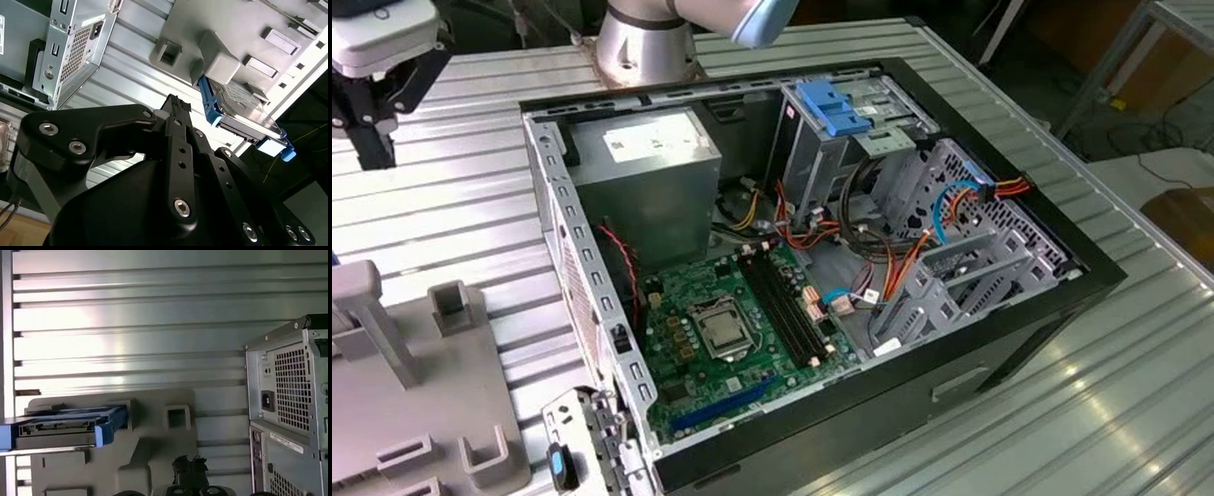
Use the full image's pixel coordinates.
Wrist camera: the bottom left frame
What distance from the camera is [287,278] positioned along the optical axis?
0.38 m

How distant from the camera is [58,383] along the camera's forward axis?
37.7 cm

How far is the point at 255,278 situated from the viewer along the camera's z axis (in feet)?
1.25

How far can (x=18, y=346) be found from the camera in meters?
0.38

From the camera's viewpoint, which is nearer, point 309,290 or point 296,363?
point 296,363

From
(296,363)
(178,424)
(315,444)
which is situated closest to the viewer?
(315,444)

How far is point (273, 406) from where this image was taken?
0.32m

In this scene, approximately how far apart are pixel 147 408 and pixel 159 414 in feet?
0.06

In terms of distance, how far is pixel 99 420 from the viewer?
0.747 feet

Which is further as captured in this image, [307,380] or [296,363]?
[296,363]

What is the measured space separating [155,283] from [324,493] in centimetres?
30.6

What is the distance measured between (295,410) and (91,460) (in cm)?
25.4

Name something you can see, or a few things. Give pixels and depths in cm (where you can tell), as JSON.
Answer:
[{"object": "disk", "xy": [51, 429], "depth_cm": 22.1}, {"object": "fixture", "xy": [148, 458]}]

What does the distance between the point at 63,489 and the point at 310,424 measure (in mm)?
303

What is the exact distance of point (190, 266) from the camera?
38.1 cm

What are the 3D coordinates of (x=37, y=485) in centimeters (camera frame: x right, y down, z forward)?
(-16.3, 14.5, 36.4)

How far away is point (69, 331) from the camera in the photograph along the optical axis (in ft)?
1.24

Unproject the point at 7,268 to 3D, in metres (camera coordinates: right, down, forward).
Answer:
(-0.215, -0.143, 0.380)
